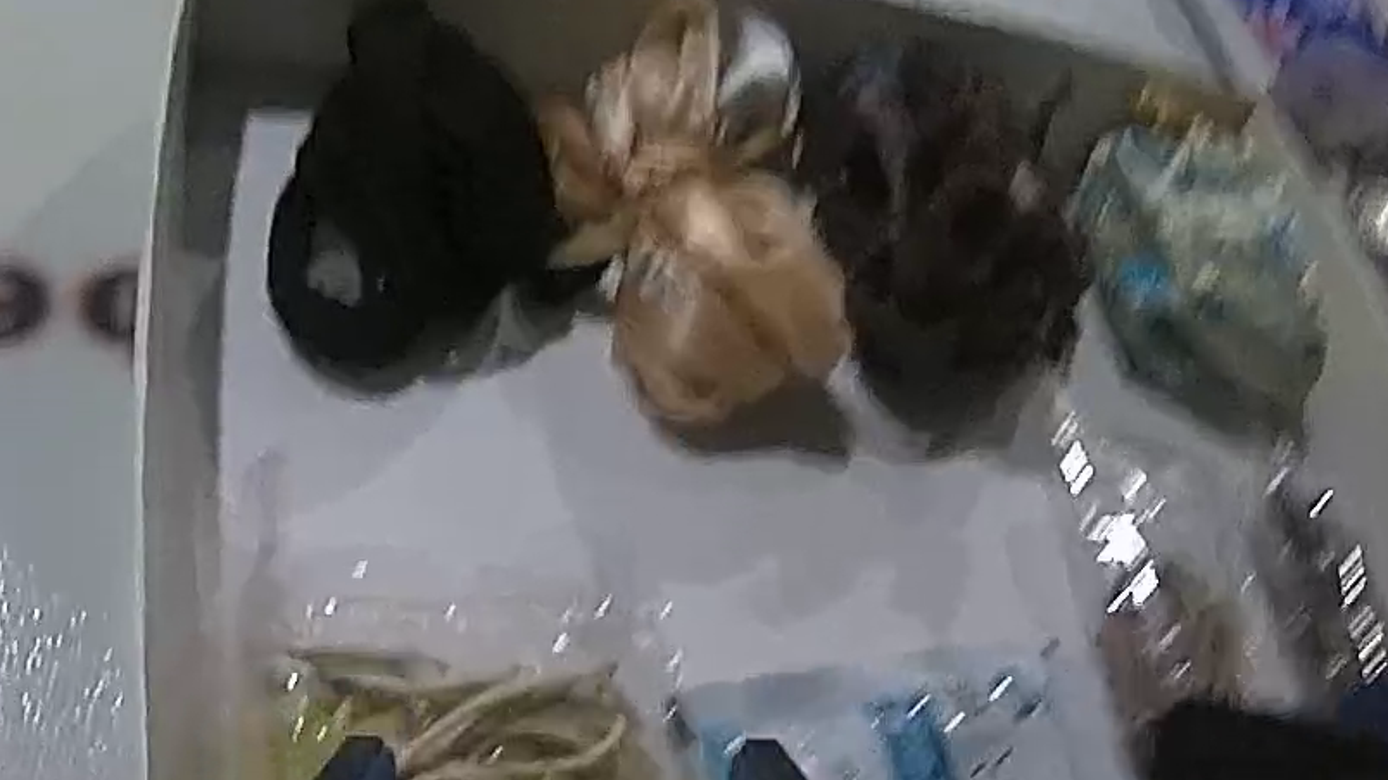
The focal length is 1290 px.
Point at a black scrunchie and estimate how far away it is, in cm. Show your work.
Pixel: (416, 204)
Edge pixels: (269, 238), (533, 114)
Size in the image = √((533 − 269)² + (238 − 114)²) = 292 px
Physical size ≈ 5.9 cm
Distance = focal length × physical size / size in the image = 1290 × 5.9 / 292 = 26.1 cm
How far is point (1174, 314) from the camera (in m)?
0.311
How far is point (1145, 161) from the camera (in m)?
0.333
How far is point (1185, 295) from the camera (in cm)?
30.6
